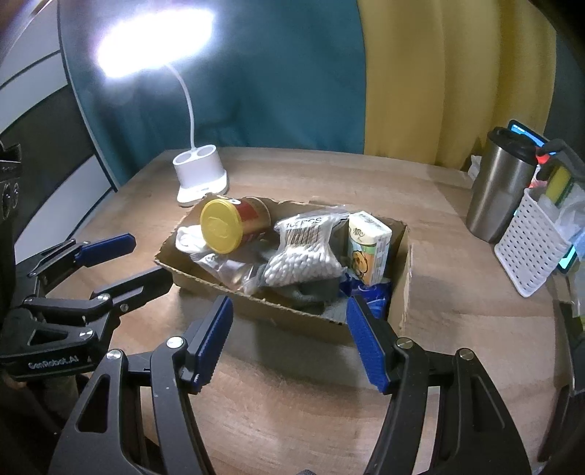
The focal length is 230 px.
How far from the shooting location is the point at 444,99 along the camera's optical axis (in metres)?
0.282

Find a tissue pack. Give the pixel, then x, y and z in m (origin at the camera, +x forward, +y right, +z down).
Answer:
(368, 249), at (0.198, 0.071, 0.009)

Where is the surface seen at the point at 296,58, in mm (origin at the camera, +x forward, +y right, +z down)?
(322, 12, -341)

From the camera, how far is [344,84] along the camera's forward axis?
343 mm

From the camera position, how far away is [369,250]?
0.196m

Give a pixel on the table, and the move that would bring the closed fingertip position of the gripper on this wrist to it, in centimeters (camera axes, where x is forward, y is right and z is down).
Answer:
(329, 175), offset (28.1, 7.5, -15.8)

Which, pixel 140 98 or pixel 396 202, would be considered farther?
pixel 140 98

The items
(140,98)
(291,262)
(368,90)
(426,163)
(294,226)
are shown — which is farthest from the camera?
(140,98)

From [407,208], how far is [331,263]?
0.727ft

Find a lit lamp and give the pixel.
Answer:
(202, 178)

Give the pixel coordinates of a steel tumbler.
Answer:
(500, 189)

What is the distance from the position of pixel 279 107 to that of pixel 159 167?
0.369 meters

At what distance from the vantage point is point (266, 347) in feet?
0.694

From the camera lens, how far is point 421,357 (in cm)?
6.4

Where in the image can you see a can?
[233,224]

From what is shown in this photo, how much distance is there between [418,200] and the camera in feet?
1.100

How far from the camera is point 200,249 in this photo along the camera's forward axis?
0.237 meters

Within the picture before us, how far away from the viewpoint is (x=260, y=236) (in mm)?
254

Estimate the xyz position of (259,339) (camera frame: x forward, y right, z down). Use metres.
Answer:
(0.218, -0.031, 0.104)

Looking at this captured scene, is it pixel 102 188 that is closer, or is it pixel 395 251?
pixel 395 251

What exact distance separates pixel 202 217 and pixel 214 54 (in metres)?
0.393

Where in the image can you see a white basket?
(531,251)

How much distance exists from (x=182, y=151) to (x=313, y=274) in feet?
1.941
